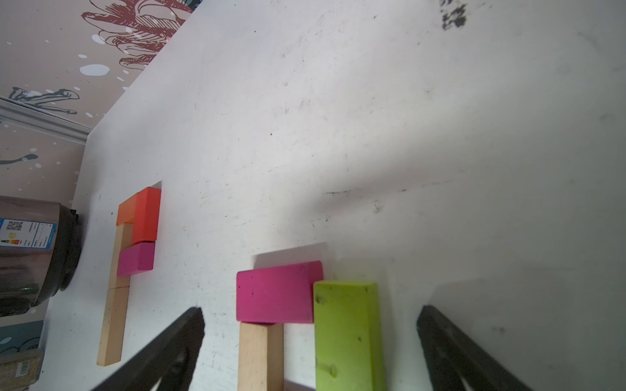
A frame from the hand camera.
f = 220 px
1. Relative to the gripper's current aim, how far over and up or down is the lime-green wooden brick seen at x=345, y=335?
0.015 metres right, 0.012 metres down
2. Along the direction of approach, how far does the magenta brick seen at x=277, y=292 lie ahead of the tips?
approximately 0.028 metres
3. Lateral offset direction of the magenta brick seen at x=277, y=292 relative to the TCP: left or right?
left
